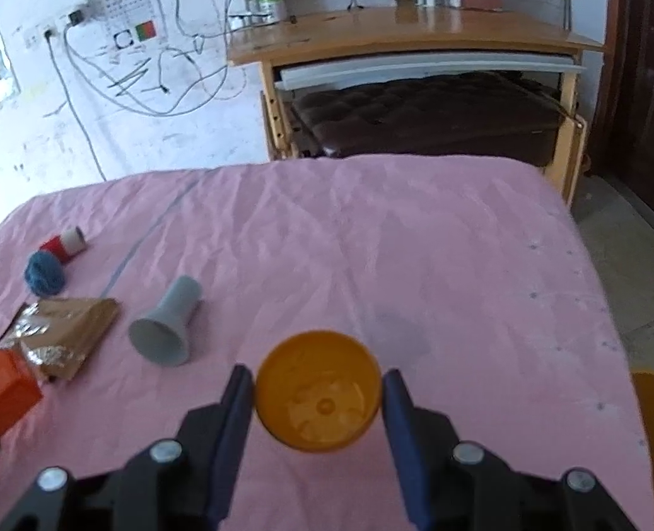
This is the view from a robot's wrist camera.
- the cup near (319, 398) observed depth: 124 millimeters
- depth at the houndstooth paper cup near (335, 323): Not visible
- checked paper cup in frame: NO
